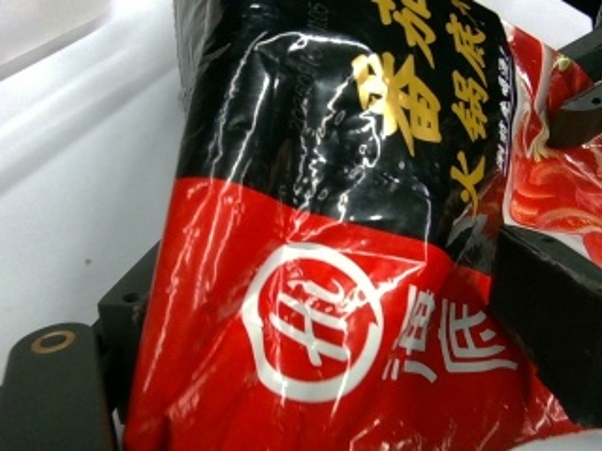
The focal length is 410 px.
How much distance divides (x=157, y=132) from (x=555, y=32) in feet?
0.94

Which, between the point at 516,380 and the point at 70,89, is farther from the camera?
the point at 70,89

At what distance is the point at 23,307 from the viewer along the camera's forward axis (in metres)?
0.09

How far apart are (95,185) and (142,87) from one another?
0.04 meters

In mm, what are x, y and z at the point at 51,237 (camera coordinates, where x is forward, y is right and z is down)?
(104, -62, 3)

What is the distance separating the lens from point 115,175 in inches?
4.67

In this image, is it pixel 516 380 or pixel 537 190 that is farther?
pixel 537 190

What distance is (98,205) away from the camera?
0.369 ft

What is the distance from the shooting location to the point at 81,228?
0.354ft

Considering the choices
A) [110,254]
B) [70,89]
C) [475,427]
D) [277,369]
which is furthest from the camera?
[70,89]

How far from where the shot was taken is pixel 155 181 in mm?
122

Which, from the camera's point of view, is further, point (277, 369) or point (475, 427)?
point (475, 427)

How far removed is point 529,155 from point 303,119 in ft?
0.34

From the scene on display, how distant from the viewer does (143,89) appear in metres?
0.14

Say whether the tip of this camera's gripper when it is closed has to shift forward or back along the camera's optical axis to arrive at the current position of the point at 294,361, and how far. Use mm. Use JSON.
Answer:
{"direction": "back", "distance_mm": 59}

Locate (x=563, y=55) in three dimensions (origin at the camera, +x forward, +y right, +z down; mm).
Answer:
(150, 100, -65)

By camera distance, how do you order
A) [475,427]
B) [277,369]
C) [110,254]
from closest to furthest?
[277,369], [475,427], [110,254]

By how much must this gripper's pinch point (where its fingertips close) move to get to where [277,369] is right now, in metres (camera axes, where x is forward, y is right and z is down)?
(-0.060, -0.017, 0.011)

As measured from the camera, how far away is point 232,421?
52mm

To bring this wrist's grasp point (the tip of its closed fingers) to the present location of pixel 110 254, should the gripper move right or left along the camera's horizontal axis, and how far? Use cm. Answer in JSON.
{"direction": "left", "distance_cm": 6.3}

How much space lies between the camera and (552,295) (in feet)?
0.23

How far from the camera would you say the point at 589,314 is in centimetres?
6.4

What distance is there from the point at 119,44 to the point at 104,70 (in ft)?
0.05

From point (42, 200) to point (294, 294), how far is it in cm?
8.6

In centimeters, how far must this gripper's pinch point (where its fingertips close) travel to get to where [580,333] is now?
5.8

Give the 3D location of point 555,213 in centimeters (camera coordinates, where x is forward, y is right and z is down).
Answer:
(11.9, 7.7, -0.4)

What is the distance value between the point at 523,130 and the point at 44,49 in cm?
15.4
